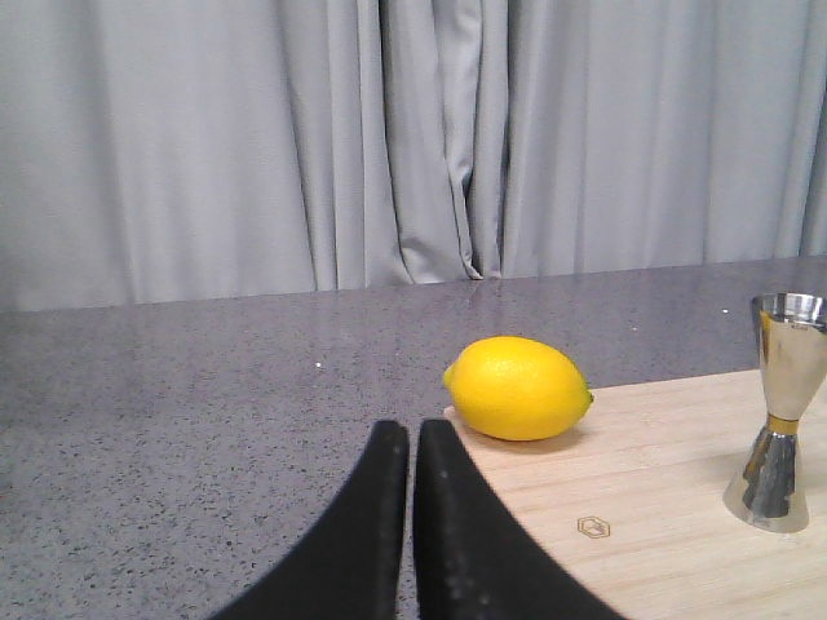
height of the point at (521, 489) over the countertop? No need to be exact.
~2 centimeters
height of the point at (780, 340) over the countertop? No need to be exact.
~12 centimeters
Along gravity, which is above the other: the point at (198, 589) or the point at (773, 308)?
the point at (773, 308)
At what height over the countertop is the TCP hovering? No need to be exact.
~17 centimeters
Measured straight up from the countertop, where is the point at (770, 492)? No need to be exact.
~4 centimeters
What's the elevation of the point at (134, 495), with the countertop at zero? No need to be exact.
~0 centimeters
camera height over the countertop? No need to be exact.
~24 centimeters
